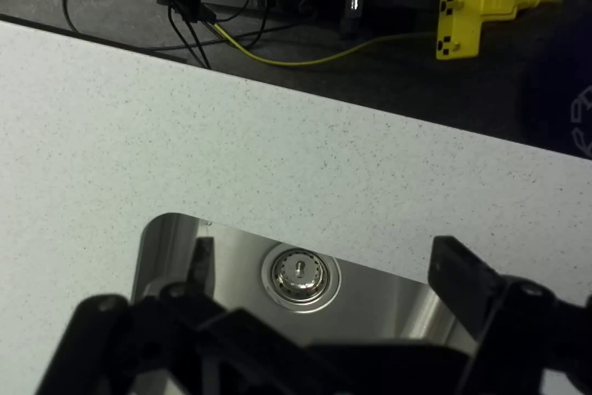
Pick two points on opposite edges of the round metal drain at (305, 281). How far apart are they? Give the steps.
Real size: about 11.6 cm
Opposite edges: (262, 269), (337, 291)
Size in pixels = sqrt((337 - 262)^2 + (291 - 269)^2) = 78 px
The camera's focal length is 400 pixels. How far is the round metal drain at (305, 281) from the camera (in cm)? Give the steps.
Depth = focal length * real size / size in pixels = 400 * 11.6 / 78 = 59.5 cm
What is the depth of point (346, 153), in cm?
38.9
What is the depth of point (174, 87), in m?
0.41
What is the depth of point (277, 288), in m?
0.62
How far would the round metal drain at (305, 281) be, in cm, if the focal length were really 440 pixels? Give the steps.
Depth = focal length * real size / size in pixels = 440 * 11.6 / 78 = 65.4 cm
